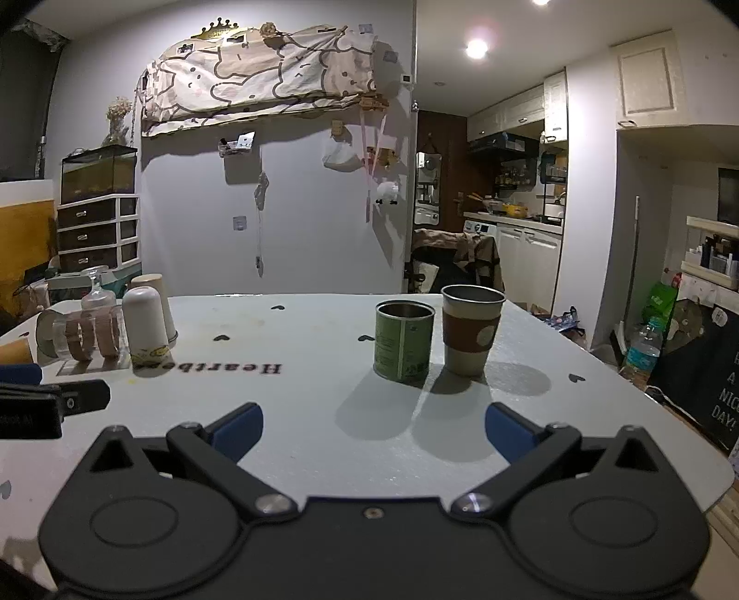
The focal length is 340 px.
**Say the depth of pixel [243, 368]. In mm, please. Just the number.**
424

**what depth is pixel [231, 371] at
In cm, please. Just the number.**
41.2

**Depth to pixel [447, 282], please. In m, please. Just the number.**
1.461

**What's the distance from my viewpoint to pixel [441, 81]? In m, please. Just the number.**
2.196

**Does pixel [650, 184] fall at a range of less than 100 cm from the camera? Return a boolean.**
false

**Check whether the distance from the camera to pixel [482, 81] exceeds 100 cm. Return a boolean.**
true

